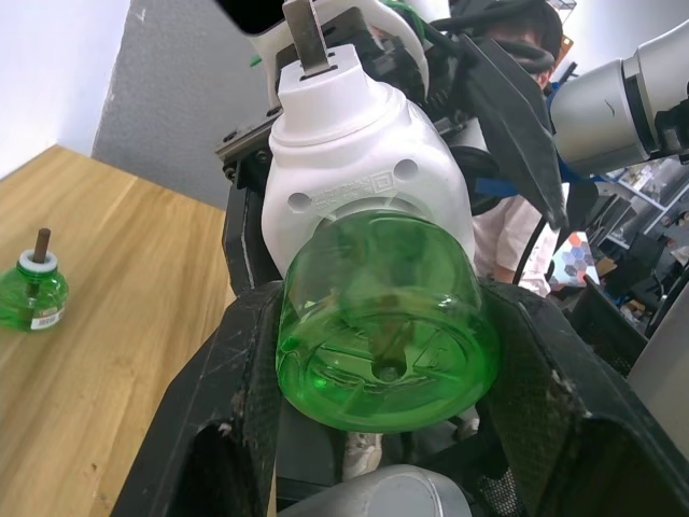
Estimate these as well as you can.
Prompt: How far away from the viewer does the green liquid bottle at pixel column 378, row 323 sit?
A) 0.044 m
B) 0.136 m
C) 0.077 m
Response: C

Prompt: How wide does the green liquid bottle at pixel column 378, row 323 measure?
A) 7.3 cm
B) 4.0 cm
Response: B

